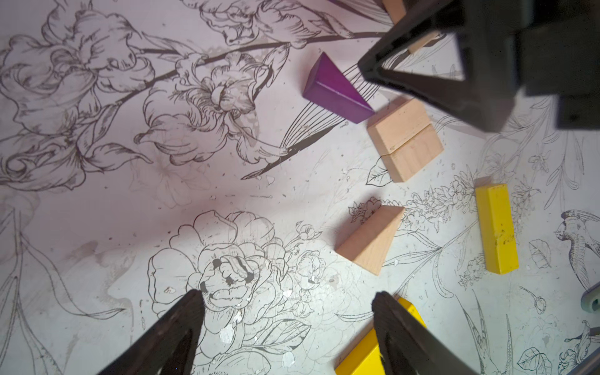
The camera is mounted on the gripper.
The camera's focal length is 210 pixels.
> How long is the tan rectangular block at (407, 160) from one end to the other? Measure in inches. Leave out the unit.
2.5
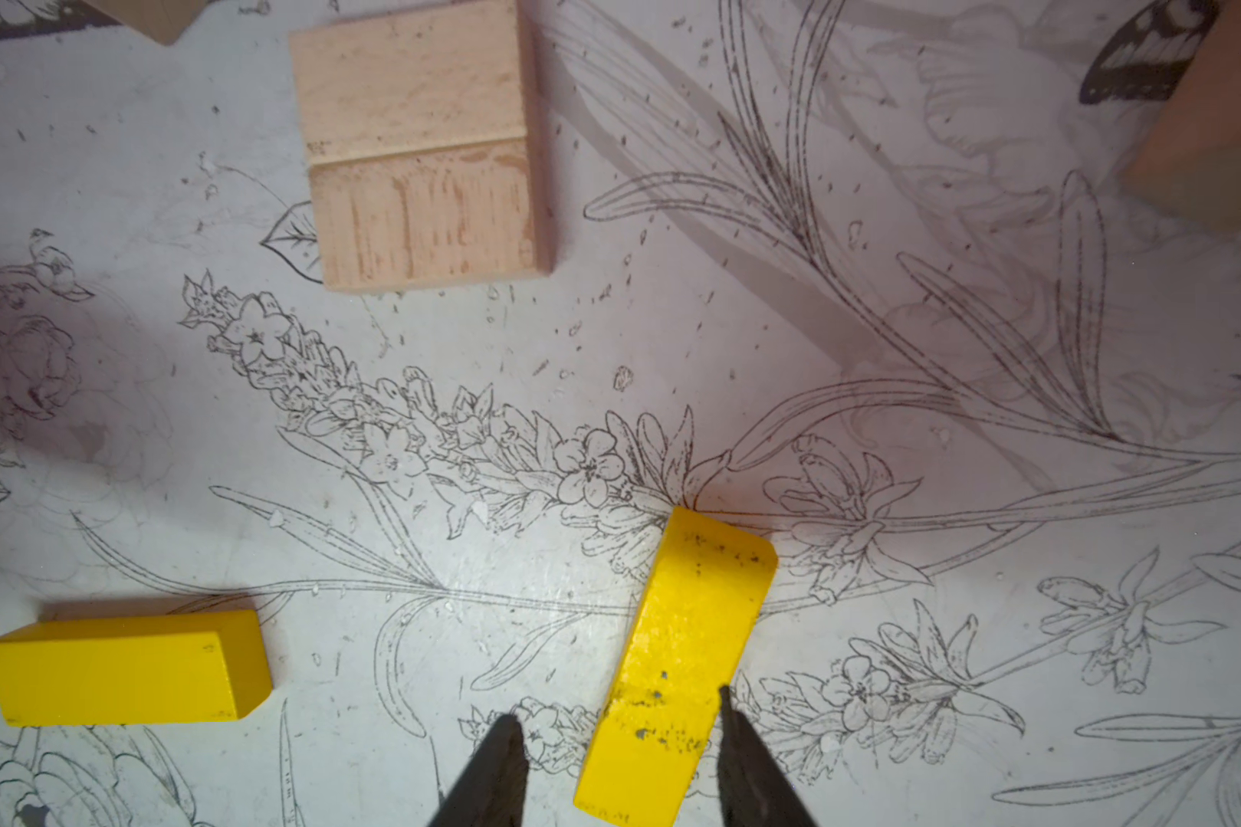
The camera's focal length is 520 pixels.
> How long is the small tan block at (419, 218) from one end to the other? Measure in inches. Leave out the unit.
2.3
